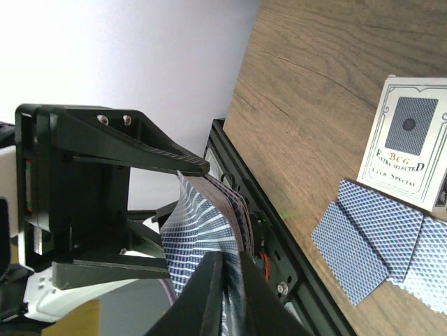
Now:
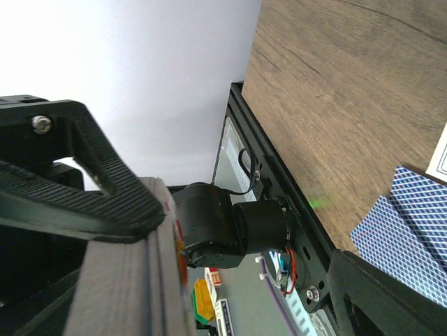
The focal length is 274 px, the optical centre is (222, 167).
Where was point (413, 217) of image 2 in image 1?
[351, 214]
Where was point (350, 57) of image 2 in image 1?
[310, 105]
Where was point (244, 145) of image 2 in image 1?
[223, 171]
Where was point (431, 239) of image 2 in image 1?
[363, 228]
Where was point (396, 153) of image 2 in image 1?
[340, 171]
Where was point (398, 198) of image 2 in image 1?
[342, 202]
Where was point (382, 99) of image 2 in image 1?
[330, 134]
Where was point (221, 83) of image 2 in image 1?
[205, 119]
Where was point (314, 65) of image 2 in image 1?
[284, 109]
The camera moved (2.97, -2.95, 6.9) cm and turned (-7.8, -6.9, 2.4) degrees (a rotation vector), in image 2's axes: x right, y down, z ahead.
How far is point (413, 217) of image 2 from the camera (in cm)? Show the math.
In image 1: (351, 214)
Lens distortion: small
Corrected for the turn = (351, 214) rotated by (7.8, 6.9, -2.4) degrees = (393, 172)
Parallax in y = 172 - 217 = -45 px
Pixels from centre = 172 - 167 = 5 px
Depth = (focal length * move down - pixels from centre * move ahead) / parallax = (274 * (-2.95) - 5 * 6.9) / (-45) = (-808.3 - 34.5) / (-45) = -842.8 / (-45) = 18.7 cm
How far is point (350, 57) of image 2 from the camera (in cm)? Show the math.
In image 1: (310, 105)
Lens distortion: small
Corrected for the turn = (310, 105) rotated by (7.8, 6.9, -2.4) degrees = (349, 55)
Parallax in y = 55 - 57 = -2 px, too small to triangulate
Estimated depth ≈ 23.3 cm
